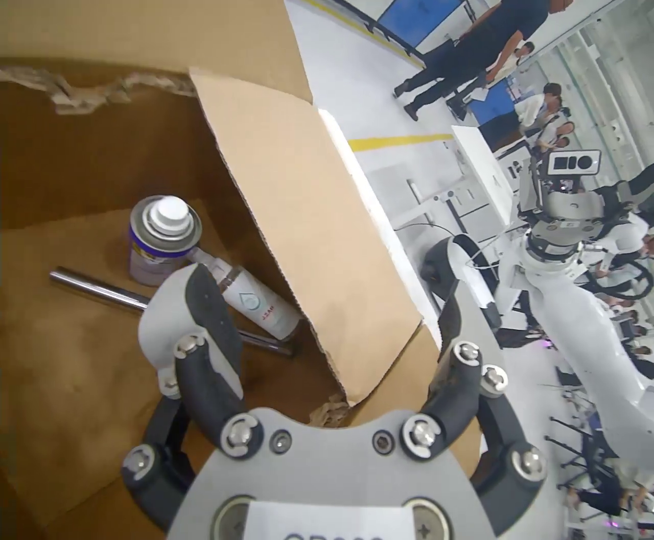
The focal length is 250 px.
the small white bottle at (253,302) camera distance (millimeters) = 254
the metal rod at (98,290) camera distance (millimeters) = 188
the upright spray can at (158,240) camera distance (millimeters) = 161
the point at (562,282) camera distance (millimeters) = 360
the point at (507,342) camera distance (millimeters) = 2538
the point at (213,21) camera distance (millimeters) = 155
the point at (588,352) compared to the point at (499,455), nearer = point at (499,455)
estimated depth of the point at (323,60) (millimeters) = 2105
